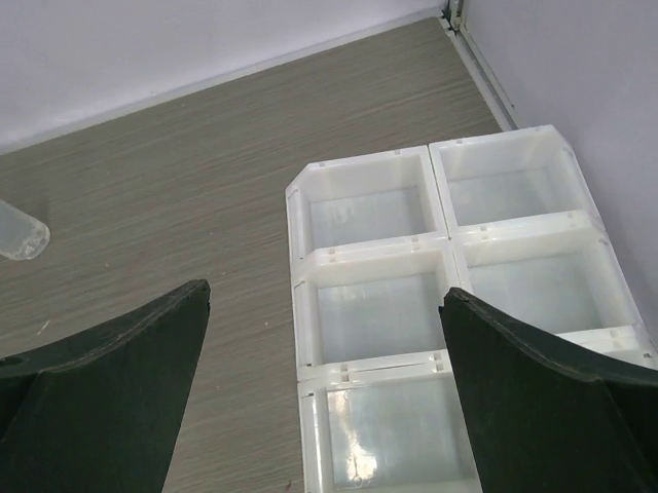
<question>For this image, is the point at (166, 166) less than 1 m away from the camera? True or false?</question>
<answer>True</answer>
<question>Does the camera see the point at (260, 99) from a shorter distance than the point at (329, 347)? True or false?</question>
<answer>False</answer>
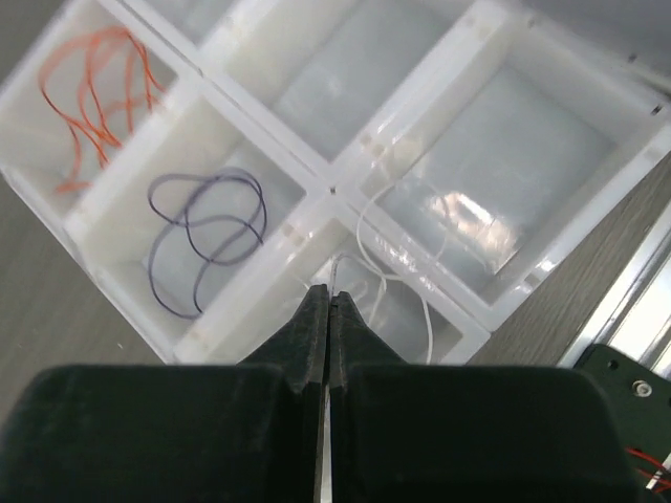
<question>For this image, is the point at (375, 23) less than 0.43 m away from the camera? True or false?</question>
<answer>True</answer>
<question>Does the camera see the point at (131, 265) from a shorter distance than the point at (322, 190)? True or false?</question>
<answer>False</answer>
